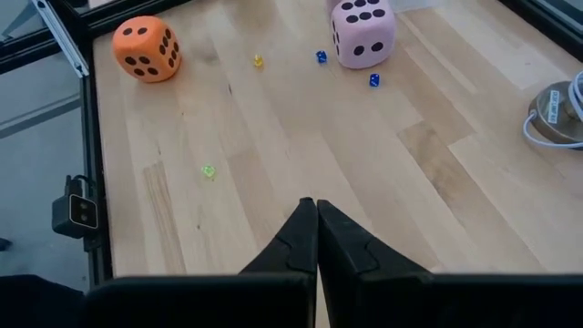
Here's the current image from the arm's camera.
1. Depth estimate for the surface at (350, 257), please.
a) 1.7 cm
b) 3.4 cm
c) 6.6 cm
c
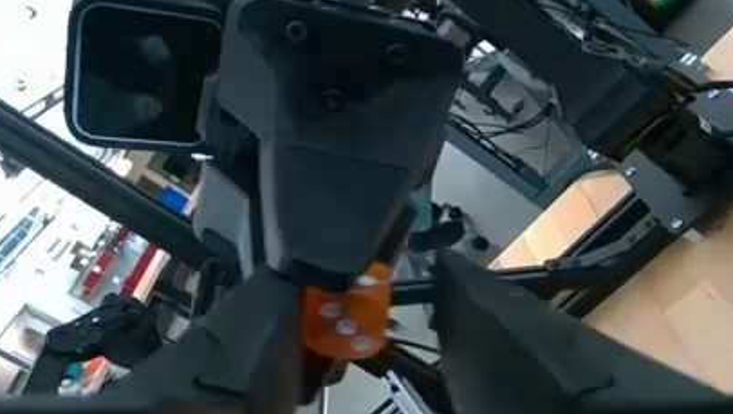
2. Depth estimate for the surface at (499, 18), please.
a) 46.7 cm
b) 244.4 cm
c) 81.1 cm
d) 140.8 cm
a
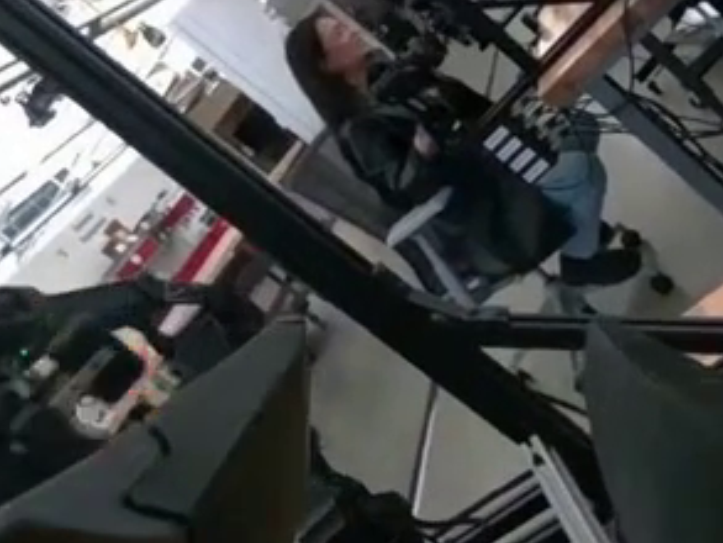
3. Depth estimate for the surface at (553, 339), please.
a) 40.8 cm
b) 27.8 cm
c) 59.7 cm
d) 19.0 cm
c
